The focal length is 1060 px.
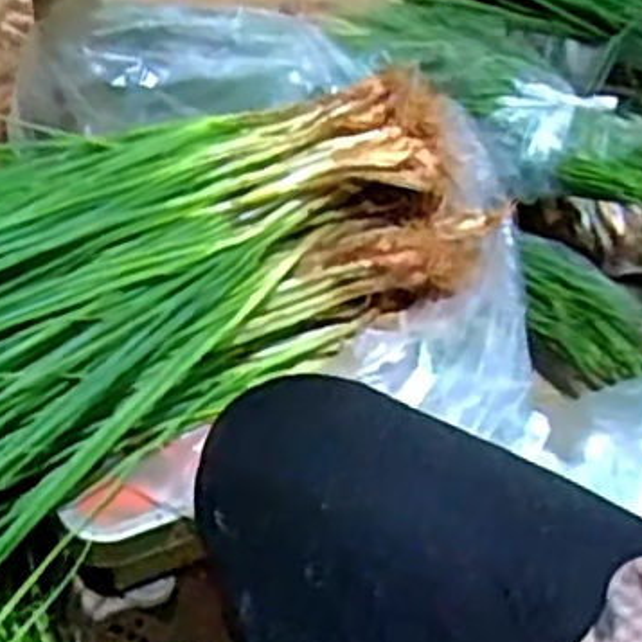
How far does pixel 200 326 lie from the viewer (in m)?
0.71

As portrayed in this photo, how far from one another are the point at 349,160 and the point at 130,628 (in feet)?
1.22

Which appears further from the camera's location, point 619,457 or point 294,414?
point 619,457

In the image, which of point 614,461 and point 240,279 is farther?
point 614,461

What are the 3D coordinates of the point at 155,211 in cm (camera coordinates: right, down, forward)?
(-11.6, -7.7, 73.5)

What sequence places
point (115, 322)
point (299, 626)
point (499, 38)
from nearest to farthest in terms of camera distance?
point (299, 626), point (115, 322), point (499, 38)

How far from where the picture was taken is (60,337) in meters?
0.69

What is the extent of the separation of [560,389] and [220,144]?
463mm

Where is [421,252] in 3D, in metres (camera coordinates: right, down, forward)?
(0.069, -0.049, 0.763)

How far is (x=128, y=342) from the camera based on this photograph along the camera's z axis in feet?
2.29

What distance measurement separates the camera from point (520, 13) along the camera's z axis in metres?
1.05

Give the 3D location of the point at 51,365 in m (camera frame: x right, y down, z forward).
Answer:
(-0.178, 0.030, 0.687)

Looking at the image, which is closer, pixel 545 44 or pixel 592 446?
pixel 592 446

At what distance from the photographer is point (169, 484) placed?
0.69 metres

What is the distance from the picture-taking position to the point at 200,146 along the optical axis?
769 mm

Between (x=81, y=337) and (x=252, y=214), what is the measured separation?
0.15 m

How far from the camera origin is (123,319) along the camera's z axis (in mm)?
700

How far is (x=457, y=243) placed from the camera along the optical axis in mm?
786

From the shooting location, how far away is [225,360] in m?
0.74

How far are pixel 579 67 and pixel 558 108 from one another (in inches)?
5.69

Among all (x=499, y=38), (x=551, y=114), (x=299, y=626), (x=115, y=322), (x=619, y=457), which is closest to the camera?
(x=299, y=626)

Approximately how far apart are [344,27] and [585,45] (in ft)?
0.80

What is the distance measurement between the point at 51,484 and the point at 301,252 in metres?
0.24
